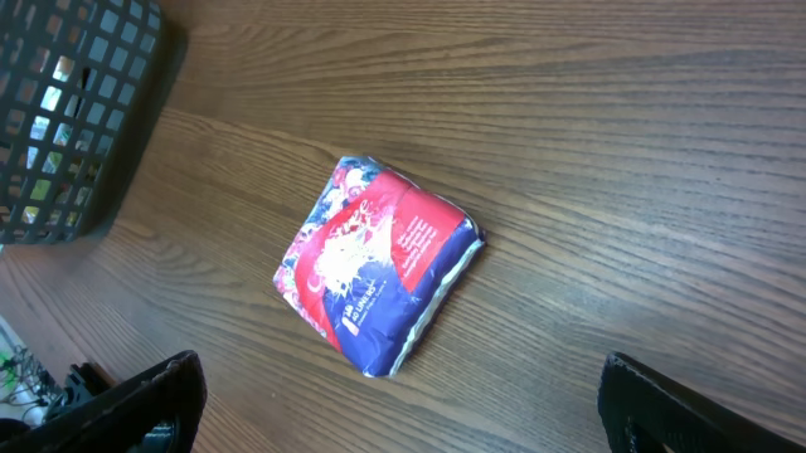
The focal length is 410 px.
If we only count the gripper's forward direction, how far is the purple package from the fingertips?
[a] 18.1 cm
[b] 30.9 cm
a

how far is the purple package off the gripper centerline, left or right?
left by 1.0 cm

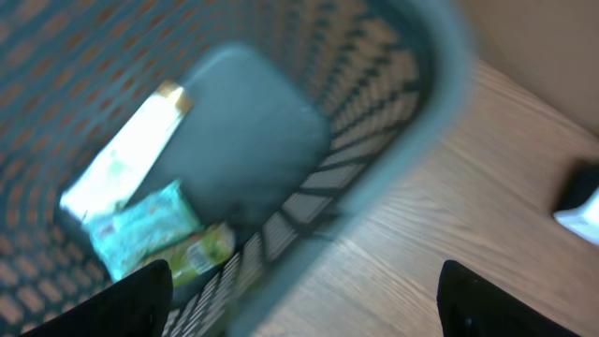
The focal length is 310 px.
If we only count the gripper's forward direction, how far is the teal packet near <132, 233> from the fingertips?
[a] 23.8 cm
[b] 45.6 cm
a

how far is the teal packet near <132, 233> off the gripper centerline, left or right?
[a] right by 21.4 cm
[b] left by 21.4 cm
b

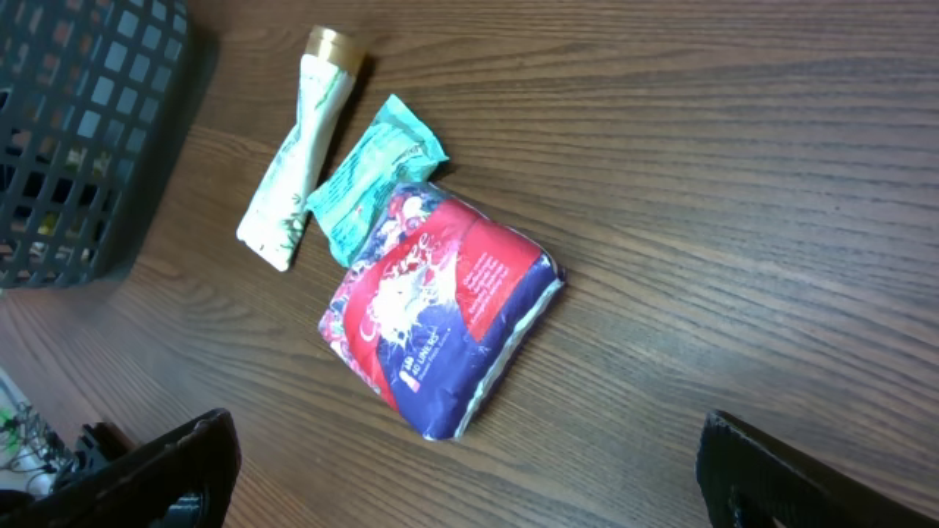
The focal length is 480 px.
If we only count the gripper's forward direction, how far is the purple package from the fingertips?
[a] 39.4 cm
[b] 18.1 cm
b

how far is the purple package off the gripper centerline, left or right?
left by 1.0 cm

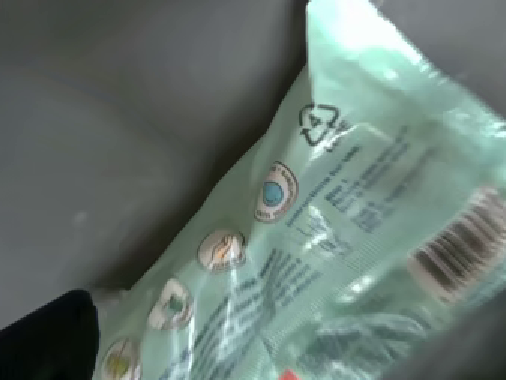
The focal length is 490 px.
If we only count the gripper's forward direction, how far is the green packet from the fingertips?
2.5 cm

how far is the green packet off the gripper centerline, left or right?
right by 1.8 cm

